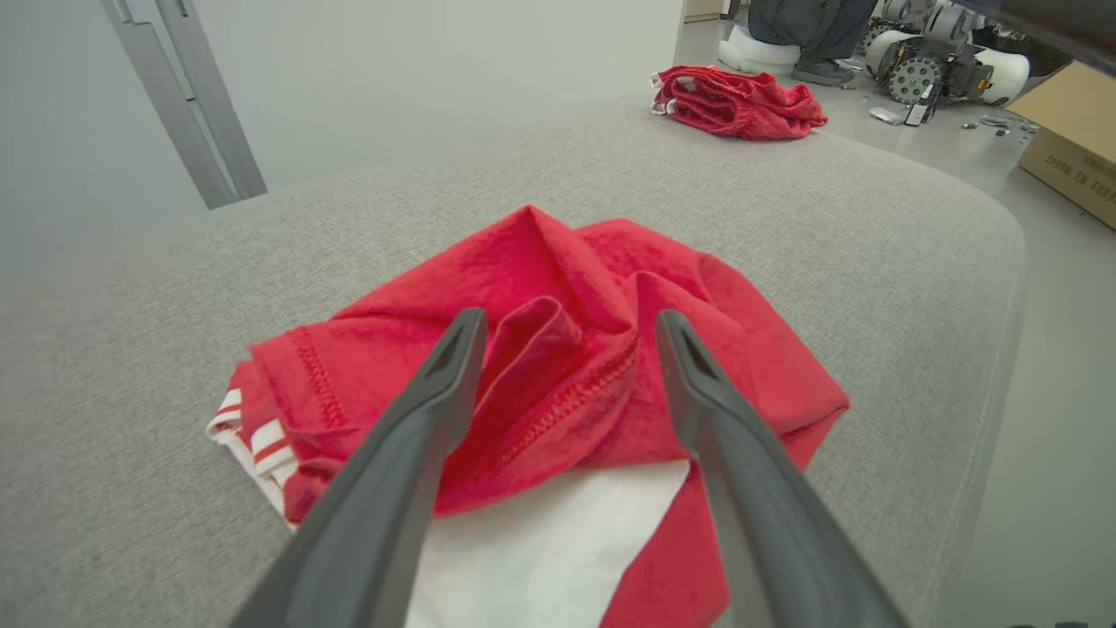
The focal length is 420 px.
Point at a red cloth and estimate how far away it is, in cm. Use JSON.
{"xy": [738, 105], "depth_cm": 41.1}
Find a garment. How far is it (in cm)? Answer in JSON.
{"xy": [819, 24], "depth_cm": 186.2}
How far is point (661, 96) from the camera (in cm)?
48.1
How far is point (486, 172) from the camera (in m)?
0.355
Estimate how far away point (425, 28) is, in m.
0.640
